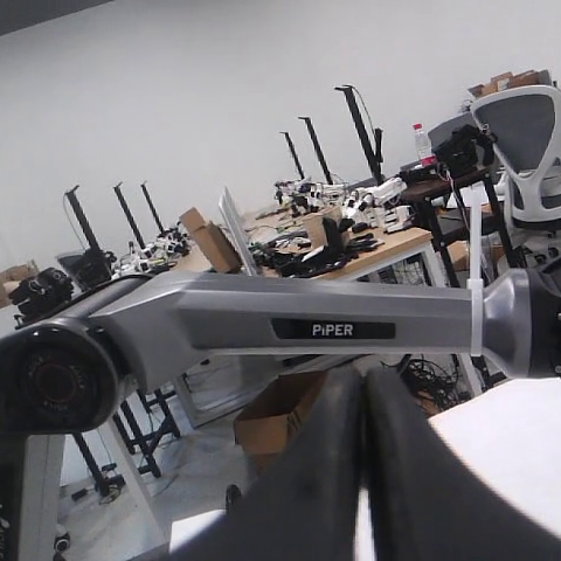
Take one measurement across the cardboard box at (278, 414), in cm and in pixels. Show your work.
Real size ≈ 42.8 cm
Endpoints: (244, 449), (321, 371)
Apparent size = √((321 − 244)² + (449 − 371)²) = 110 px
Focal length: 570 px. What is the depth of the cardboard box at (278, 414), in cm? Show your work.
Depth = focal length × real size ÷ apparent size = 570 × 42.8 ÷ 110 = 221.8 cm
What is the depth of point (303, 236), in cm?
251.0
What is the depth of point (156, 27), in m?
4.38
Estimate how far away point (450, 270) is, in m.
2.14
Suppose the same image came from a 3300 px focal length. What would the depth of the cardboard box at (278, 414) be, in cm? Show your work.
Depth = focal length × real size ÷ apparent size = 3300 × 42.8 ÷ 110 = 1284.0 cm
